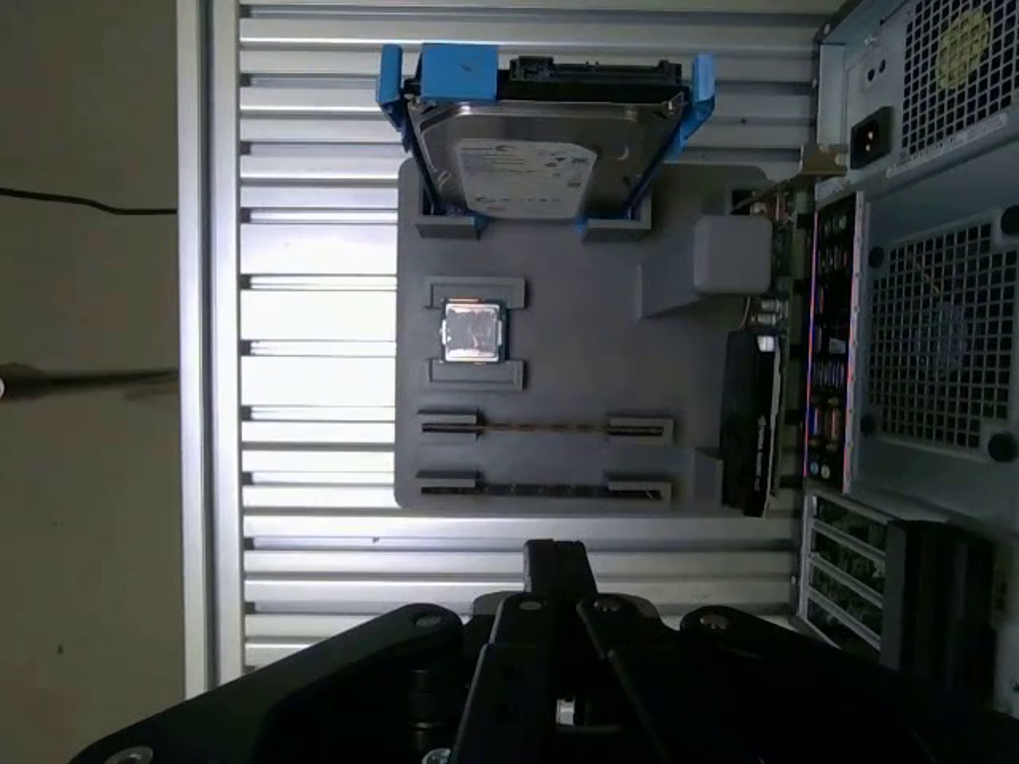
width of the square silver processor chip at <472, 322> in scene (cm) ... 3.5
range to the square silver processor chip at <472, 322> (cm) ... 35.6
